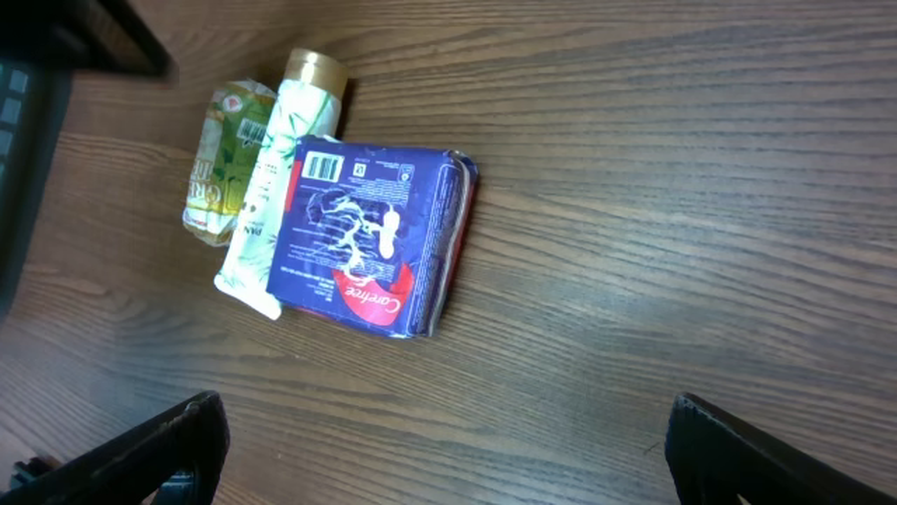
fingertips to the purple packet located at (x=379, y=198), forward component along the approach axis only? 208 millimetres
Guess how far the small barcode located at (x=323, y=167) is from the lens. 311 millimetres
Gripper aimed at the small barcode located at (x=323, y=167), within 30 millimetres? Reply YES or NO. NO
My fingers vs the purple packet located at (x=379, y=198): how far apart, left to right? left by 43 millimetres
